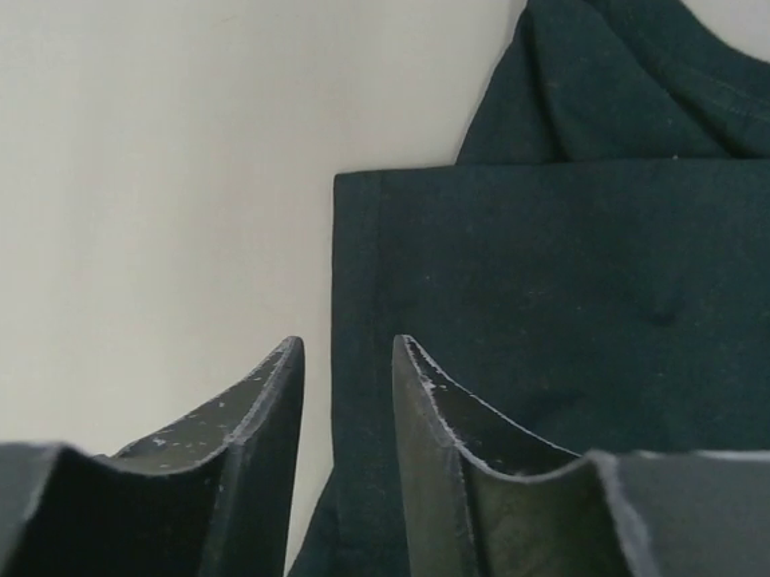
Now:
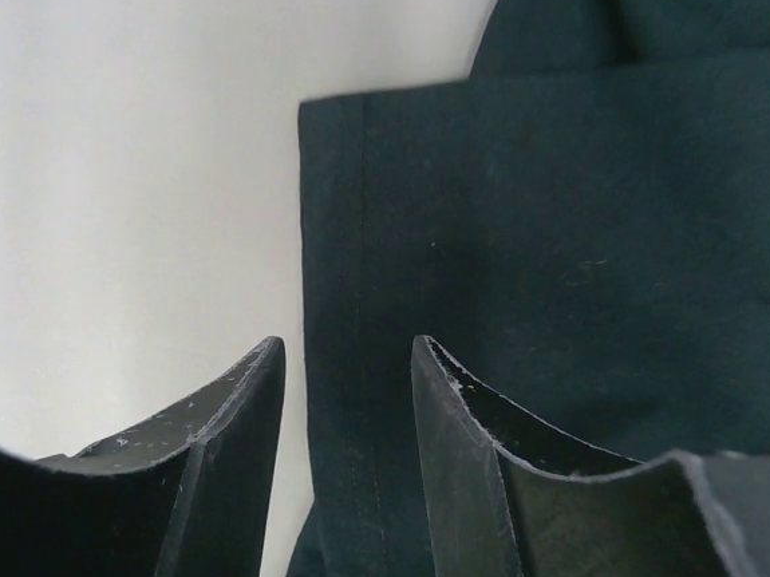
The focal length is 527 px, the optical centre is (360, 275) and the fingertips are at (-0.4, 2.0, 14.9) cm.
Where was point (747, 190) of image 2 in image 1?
[638, 248]
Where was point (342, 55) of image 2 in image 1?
[367, 142]
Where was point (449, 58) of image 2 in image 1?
[442, 149]
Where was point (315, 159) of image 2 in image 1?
[344, 216]
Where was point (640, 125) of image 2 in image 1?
[568, 202]
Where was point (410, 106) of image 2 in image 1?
[413, 181]
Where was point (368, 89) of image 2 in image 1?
[385, 167]
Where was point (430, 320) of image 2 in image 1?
[423, 332]
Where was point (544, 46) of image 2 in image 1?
[506, 146]
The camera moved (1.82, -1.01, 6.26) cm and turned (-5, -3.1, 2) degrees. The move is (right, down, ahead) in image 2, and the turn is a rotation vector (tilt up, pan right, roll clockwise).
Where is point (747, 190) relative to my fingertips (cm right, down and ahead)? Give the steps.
Match in image 1: (638, 248)
Lens distortion: small
With the camera's turn undone = (638, 248) rotated by (5, 3.1, -2) degrees = (676, 189)
Parallax in x = 676 − 747 = -71 px
Pixels from centre = 676 − 360 = 316 px
Depth = (focal length × move right − pixels from centre × move ahead) ÷ parallax = (527 × 1.82 − 316 × 6.26) ÷ (-71) = (959.14 − 1978.16) ÷ (-71) = -1019.02 ÷ (-71) = 14.4 cm
Right of the camera ≈ 10.8 cm
Down from the camera ≈ -2.3 cm
From the fingertips = (right, down, depth) − fingertips = (10.8, -2.3, 14.4) − (-0.4, 2.0, 14.9) = (11.2, -4.3, -0.5) cm
Between the fingers? no
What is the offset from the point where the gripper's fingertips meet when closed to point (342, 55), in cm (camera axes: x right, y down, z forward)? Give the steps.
Match in image 1: (367, 142)
Lens distortion: small
With the camera's turn undone = (367, 142) rotated by (5, 3.1, -2) degrees = (391, 91)
Parallax in x = 391 − 342 = 49 px
Pixels from centre = 391 − 360 = 31 px
Depth = (focal length × move right − pixels from centre × move ahead) ÷ parallax = (527 × 1.82 − 31 × 6.26) ÷ 49 = (959.14 − 194.06) ÷ 49 = 765.08 ÷ 49 = 15.6 cm
Right of the camera = (x − centre x) × depth ÷ focal length = (342 − 360) × 15.6 ÷ 527 = -0.5 cm
Down from the camera = (y − centre y) × depth ÷ focal length = (55 − 275) × 15.6 ÷ 527 = -6.5 cm
From the fingertips = (right, down, depth) − fingertips = (-0.5, -6.5, 15.6) − (-0.4, 2.0, 14.9) = (-0.1, -8.5, 0.7) cm
Between the fingers? no
